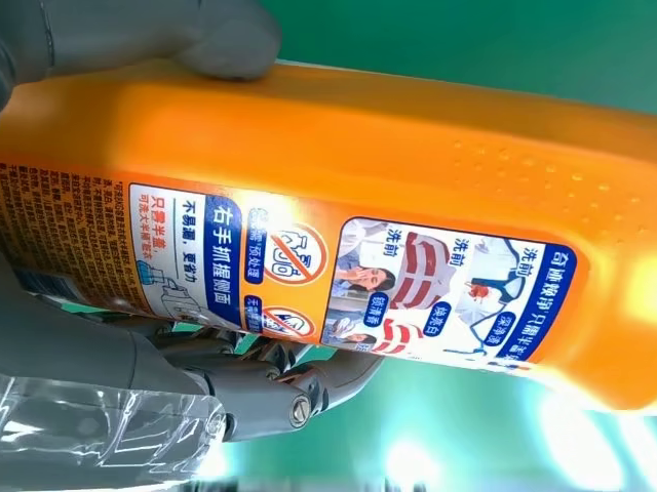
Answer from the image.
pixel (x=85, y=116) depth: 4 inches
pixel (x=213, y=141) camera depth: 4 inches
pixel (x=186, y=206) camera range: 5 inches
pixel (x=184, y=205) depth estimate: 5 inches
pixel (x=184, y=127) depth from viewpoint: 4 inches
